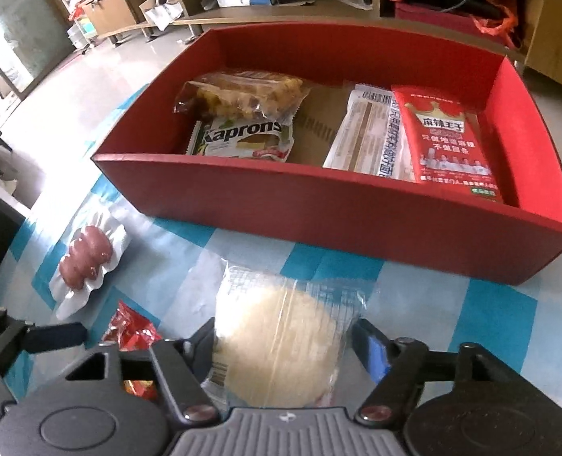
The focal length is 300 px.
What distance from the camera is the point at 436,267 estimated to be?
0.513 feet

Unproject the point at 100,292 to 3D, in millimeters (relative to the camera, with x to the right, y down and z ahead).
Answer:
(-136, 46, 193)

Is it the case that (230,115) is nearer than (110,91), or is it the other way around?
(230,115)

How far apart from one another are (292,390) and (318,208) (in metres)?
0.083

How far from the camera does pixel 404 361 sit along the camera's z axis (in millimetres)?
74

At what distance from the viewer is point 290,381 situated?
0.340 feet

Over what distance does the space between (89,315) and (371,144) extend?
236 mm

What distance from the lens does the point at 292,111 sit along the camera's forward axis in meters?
0.217

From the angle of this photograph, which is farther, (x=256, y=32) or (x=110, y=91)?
(x=110, y=91)

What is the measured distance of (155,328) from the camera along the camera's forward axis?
0.165 m

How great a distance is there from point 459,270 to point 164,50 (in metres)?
1.322

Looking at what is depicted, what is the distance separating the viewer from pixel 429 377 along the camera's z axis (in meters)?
0.078

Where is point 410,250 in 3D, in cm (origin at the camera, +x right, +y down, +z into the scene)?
(6.9, 1.1, 14.9)

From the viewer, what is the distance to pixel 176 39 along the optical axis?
1.057 meters

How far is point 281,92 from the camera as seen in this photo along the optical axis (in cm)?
20.8

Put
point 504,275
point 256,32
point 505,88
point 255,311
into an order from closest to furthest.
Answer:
point 255,311 → point 504,275 → point 505,88 → point 256,32

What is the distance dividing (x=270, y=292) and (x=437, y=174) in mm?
119

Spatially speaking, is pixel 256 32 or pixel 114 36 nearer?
pixel 256 32

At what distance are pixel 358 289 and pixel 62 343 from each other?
0.644 ft

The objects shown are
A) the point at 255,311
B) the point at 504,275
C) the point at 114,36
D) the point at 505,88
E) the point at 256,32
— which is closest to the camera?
the point at 255,311

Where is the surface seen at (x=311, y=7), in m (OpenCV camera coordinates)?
(0.087, -0.665, 0.712)

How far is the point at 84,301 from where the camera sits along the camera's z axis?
0.601 ft

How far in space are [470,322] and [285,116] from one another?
18.8 centimetres
